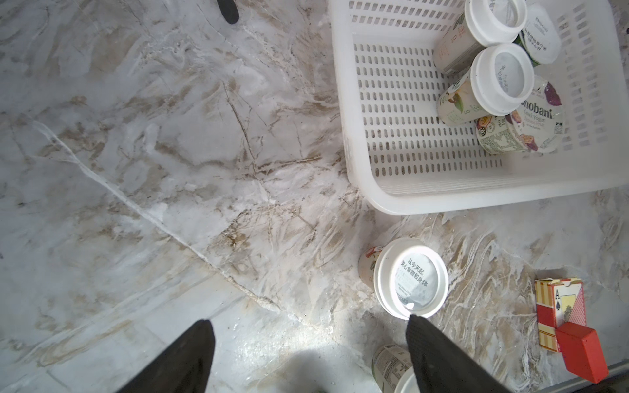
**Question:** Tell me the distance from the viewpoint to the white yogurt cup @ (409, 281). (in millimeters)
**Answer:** Roughly 207 mm from the viewpoint.

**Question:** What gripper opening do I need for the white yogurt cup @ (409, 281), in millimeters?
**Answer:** My estimate is 69 mm.

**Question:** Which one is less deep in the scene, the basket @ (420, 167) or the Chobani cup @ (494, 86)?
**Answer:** The closer one is the Chobani cup.

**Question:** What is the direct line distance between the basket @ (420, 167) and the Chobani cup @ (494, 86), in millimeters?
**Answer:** Just about 106 mm.

